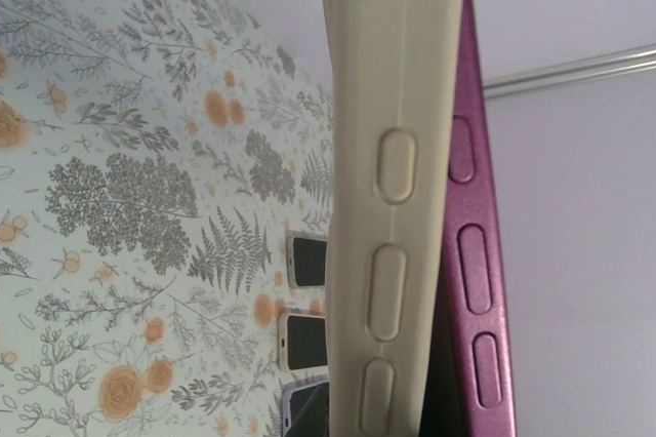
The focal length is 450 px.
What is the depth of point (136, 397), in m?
0.35
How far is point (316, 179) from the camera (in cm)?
73.2
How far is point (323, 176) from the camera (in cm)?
75.9
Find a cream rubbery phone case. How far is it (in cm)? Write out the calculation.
Location: (387, 257)
Edges: (328, 246), (439, 246)
Size in pixels = 439 - 328 = 111 px
Physical size ≈ 1.2 cm
Distance = focal length · physical size / size in pixels = 450 · 1.2 / 111 = 4.9 cm
